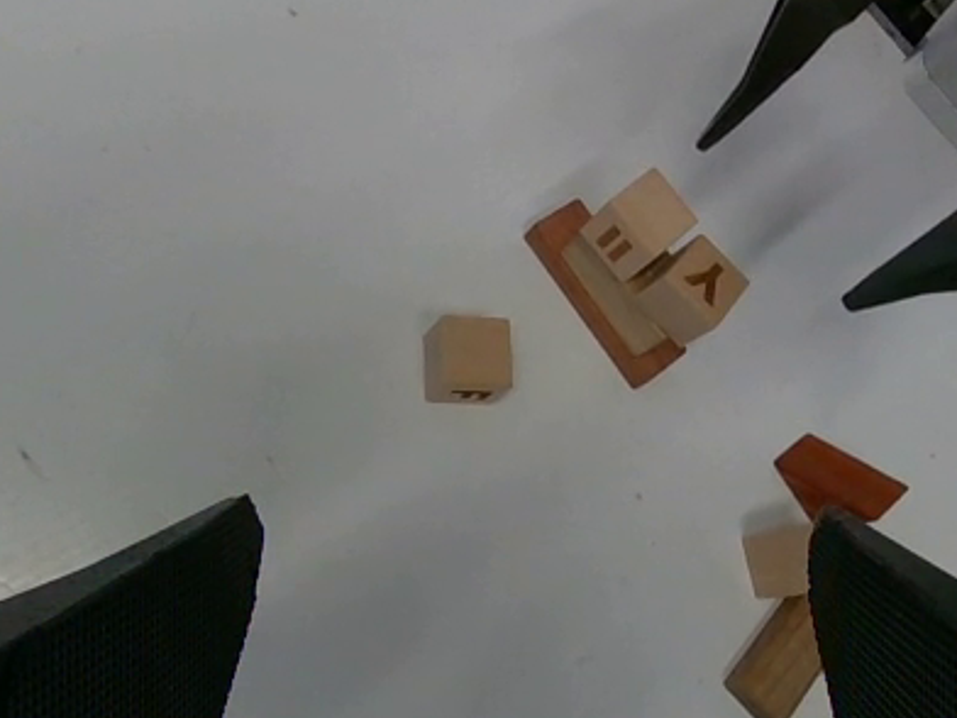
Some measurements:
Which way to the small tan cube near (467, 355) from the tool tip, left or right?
Left.
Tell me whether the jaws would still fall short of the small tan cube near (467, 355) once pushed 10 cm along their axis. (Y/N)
Y.
